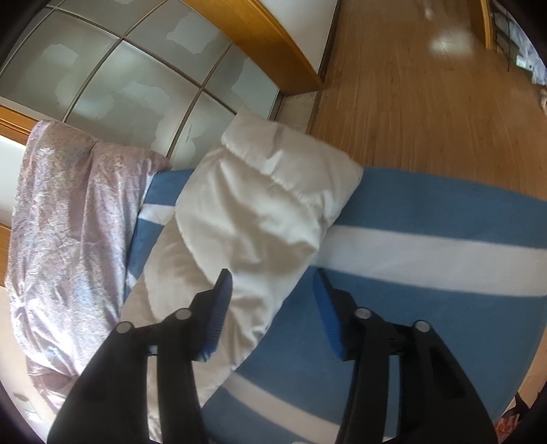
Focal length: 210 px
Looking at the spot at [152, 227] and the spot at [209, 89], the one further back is the spot at [209, 89].
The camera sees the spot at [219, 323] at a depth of 8.2 cm.
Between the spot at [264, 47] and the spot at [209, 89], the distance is 40.4 cm.
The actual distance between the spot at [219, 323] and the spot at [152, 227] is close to 25.5 cm.
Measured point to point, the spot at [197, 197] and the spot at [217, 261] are 5.8 cm apart.
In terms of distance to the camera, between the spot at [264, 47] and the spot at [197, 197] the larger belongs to the spot at [264, 47].
